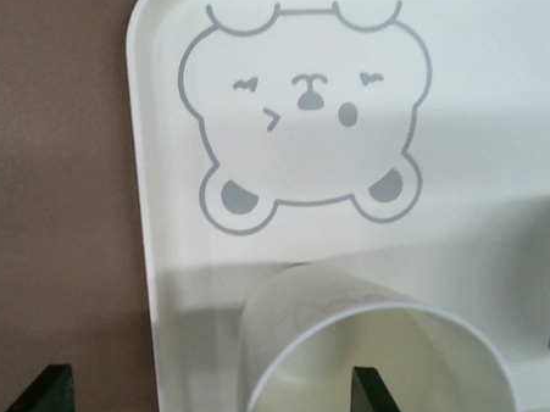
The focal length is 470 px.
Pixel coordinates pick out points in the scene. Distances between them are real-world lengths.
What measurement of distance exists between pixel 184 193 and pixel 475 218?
0.414 ft

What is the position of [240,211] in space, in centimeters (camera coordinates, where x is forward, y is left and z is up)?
(19.2, 1.4, -0.2)

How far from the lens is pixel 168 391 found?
190 millimetres

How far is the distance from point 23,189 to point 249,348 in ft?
0.351

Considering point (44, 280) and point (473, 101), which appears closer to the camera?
point (44, 280)

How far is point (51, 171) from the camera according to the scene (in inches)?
7.05

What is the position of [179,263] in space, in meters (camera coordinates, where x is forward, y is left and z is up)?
(0.189, 0.039, -0.024)

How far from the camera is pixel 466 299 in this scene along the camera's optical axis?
8.51 inches

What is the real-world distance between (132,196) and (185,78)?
0.051 metres

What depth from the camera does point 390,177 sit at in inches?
7.99

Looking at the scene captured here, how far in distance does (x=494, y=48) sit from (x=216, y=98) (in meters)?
0.119

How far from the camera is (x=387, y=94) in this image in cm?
19.8

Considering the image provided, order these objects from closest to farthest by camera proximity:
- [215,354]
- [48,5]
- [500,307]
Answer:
[48,5]
[215,354]
[500,307]

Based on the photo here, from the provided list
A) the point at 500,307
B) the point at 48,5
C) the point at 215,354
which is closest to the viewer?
the point at 48,5

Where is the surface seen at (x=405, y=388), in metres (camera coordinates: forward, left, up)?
(0.185, -0.050, -0.071)

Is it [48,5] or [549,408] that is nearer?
[48,5]

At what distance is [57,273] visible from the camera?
0.603ft

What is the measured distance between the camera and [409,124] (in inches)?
7.94

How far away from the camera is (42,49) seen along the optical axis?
17.4cm

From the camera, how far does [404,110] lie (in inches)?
7.89

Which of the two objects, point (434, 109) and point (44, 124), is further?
point (434, 109)

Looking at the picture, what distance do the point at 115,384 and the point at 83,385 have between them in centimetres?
1.3

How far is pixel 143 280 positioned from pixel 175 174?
4.6cm
